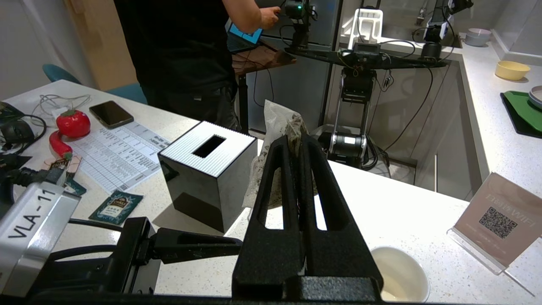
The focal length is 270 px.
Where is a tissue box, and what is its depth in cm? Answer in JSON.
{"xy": [206, 160], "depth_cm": 47.4}
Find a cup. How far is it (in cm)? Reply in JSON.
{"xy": [405, 288], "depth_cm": 38.1}
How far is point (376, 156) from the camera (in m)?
1.609
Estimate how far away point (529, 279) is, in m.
0.456
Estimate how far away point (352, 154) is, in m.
1.364
